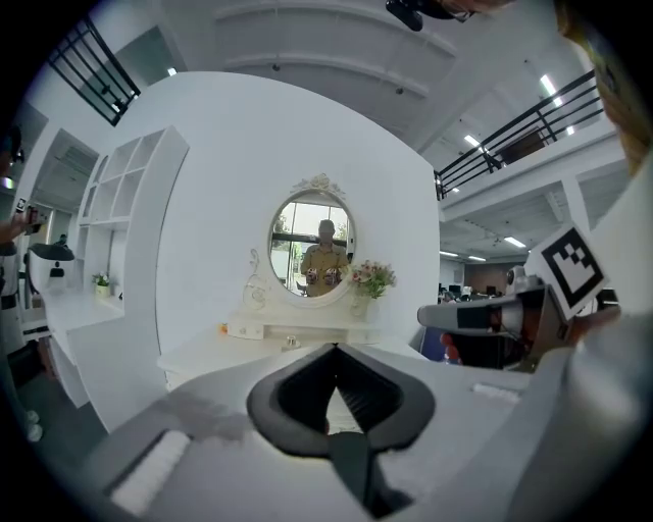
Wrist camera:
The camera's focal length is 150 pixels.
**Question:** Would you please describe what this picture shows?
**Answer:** A wide-angle view past a black gripper shows a white dressing table with an oval mirror and flowers against a white wall, with white shelves to the left and a large open interior with a railed upper level around it.

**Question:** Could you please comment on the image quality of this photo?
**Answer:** The photo has strong fisheye distortion, with dark, rounded corners.

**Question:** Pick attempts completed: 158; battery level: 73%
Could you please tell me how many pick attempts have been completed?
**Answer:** 158 pick attempts

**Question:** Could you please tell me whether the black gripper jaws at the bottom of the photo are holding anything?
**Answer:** The gripper jaws appear to be empty.

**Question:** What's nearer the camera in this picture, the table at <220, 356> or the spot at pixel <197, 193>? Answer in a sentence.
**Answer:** The nearer to the camera, of the table at <220, 356> and the spot at pixel <197, 193>, is the table at <220, 356>.

